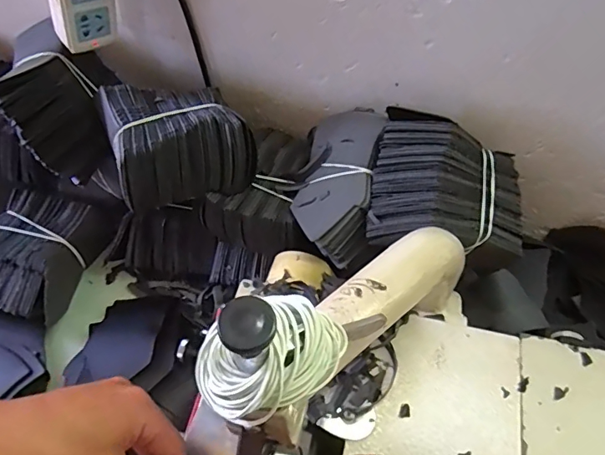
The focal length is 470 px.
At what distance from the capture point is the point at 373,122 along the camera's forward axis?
461 mm

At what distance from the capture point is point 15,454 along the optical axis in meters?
0.255

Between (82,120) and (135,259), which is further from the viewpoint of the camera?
(135,259)

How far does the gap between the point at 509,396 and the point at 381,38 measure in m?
0.330

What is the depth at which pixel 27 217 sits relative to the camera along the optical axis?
1.880ft

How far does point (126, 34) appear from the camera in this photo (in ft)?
1.721

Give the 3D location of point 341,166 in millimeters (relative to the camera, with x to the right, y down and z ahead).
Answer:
(38, -60, 461)

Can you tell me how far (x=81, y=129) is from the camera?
501 mm

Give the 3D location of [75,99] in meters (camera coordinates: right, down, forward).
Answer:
(-0.237, -0.133, 0.489)

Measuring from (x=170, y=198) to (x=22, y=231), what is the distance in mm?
229

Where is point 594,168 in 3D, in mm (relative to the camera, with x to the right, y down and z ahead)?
(304, -61, 488)

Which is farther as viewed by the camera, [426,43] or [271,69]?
[271,69]

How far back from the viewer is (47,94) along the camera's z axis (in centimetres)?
47.2

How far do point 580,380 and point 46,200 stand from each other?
23.79 inches

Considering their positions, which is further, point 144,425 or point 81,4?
point 81,4

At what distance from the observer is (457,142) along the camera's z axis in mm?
419

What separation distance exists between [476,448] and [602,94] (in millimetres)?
321

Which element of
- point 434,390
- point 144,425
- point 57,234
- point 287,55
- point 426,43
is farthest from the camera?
point 57,234

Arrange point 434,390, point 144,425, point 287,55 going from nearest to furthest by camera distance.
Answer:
point 144,425, point 434,390, point 287,55

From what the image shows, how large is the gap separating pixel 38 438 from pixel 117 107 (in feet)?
1.013

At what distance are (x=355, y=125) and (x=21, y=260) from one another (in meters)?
0.407

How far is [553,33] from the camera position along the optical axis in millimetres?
386

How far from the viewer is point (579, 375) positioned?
0.386 m
